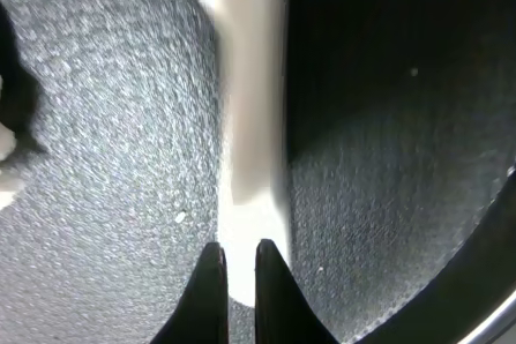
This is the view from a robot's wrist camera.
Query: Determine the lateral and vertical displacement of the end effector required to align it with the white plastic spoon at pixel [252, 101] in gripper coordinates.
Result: right by 0.1 centimetres, up by 3.8 centimetres
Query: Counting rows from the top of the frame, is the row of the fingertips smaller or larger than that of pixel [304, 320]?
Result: smaller
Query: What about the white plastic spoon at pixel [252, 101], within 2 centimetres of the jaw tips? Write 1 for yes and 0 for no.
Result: 0
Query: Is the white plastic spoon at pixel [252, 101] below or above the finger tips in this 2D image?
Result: above
